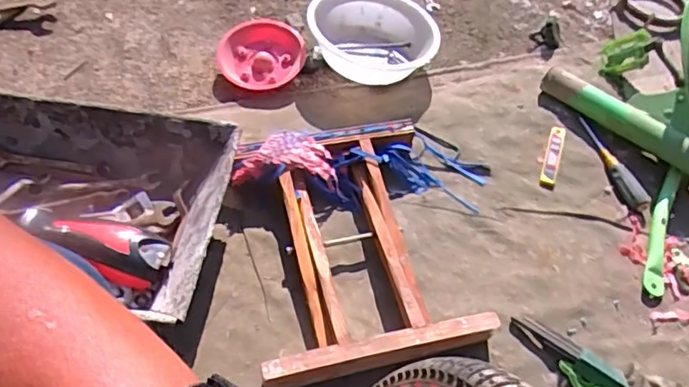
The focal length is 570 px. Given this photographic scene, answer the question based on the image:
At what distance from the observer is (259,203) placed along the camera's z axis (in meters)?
0.871

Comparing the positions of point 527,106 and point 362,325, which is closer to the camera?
point 362,325

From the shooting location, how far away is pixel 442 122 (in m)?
1.017

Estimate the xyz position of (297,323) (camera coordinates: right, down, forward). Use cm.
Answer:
(-6.5, 18.1, 79.1)

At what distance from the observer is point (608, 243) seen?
87.7 centimetres

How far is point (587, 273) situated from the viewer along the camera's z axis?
2.795 feet

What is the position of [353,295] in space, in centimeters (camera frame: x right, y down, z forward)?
(1.3, 14.8, 82.6)

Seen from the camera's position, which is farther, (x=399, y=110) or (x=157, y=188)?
(x=399, y=110)

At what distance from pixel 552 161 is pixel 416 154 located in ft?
0.752

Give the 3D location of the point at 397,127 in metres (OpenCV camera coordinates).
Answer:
(0.085, -0.107, 0.919)

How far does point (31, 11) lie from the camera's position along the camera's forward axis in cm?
116.4

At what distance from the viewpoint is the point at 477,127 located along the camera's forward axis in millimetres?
1010

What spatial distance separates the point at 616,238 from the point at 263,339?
0.559 m

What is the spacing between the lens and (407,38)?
112.0 centimetres

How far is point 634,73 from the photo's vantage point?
1.068 metres

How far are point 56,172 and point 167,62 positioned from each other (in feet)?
1.114

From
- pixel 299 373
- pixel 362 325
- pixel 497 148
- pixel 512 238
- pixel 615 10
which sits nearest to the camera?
pixel 299 373

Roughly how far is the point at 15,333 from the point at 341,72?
94.0 cm

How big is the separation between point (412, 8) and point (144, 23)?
557 millimetres

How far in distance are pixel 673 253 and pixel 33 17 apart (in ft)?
4.144

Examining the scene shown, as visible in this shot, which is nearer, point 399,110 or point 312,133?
point 312,133

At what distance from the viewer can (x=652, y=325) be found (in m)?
0.816

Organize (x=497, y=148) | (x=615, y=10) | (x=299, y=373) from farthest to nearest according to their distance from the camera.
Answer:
(x=615, y=10) > (x=497, y=148) > (x=299, y=373)
